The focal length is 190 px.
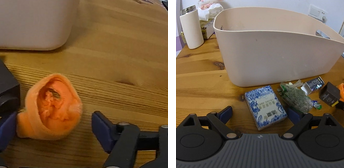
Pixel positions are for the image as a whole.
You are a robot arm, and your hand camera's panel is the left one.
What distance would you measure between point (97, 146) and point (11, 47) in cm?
14.0

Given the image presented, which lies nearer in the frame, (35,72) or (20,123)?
(20,123)

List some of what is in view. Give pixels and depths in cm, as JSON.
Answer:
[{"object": "orange cloth cup", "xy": [53, 108], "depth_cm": 13.4}]

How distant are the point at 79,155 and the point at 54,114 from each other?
49 millimetres

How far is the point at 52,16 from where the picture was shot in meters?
0.179

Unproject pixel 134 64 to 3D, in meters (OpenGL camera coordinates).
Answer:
(0.069, 0.025, -0.254)

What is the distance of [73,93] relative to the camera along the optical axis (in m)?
0.142

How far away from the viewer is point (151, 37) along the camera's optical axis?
0.313 meters

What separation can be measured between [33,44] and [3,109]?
0.090 metres

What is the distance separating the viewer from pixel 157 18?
373 mm

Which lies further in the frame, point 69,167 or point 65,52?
point 65,52

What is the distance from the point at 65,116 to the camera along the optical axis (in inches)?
5.20

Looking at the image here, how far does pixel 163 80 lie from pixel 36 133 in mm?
184

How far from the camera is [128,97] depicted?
0.214m

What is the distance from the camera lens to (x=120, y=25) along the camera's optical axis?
31.2 cm

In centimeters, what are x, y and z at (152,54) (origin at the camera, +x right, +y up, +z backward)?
(10.6, 4.3, -28.0)

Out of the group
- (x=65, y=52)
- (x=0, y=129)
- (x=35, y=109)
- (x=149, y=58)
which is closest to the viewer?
(x=0, y=129)

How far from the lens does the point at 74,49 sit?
9.60 inches
